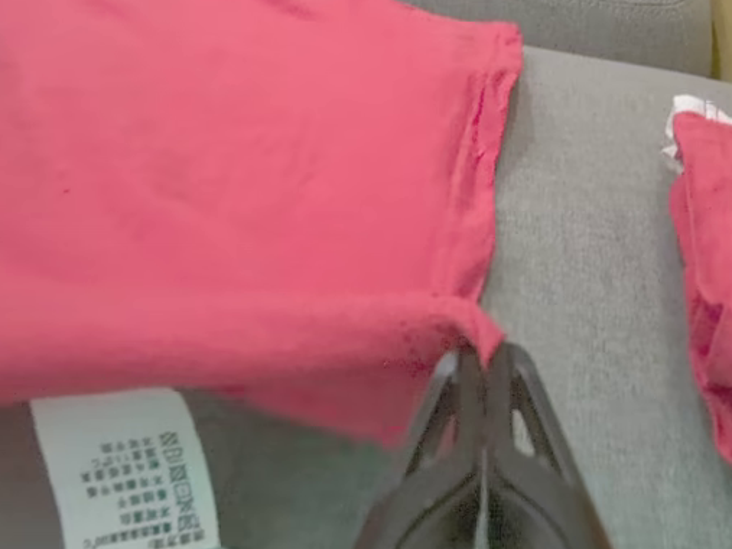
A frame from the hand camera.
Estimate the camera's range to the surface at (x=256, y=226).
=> 21.0 cm.
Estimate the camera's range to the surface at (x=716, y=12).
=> 54.6 cm.
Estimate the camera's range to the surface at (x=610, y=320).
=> 20.3 cm.
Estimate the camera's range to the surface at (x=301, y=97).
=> 26.8 cm.
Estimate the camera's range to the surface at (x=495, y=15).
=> 49.3 cm.
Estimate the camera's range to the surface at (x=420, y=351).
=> 11.3 cm.
